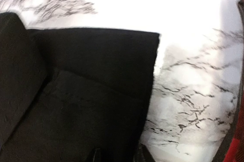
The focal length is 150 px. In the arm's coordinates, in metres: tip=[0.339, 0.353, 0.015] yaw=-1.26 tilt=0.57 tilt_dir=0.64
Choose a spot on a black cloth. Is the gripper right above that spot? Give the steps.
Black cloth: at (67, 107)
Spot straight below the gripper: (117, 154)
Offset right in the picture ≈ -0.036 m
Offset up in the picture ≈ 0.032 m
Picture right, in the arm's axes = (cos(yaw), sin(yaw)) = (cos(-1.26), sin(-1.26)) = (0.306, -0.952)
Picture up, in the arm's axes = (-sin(yaw), cos(yaw)) = (0.952, 0.306)
Move = offset right * picture right + offset up * picture up = -0.036 * (0.306, -0.952) + 0.032 * (0.952, 0.306) = (0.019, 0.044) m
Target = tip + move = (0.339, 0.353) + (0.019, 0.044) = (0.358, 0.397) m
Length of the move = sqrt(0.019^2 + 0.044^2) = 0.048 m
Lined up (within 0.02 m)? 0.048 >= 0.02, so no
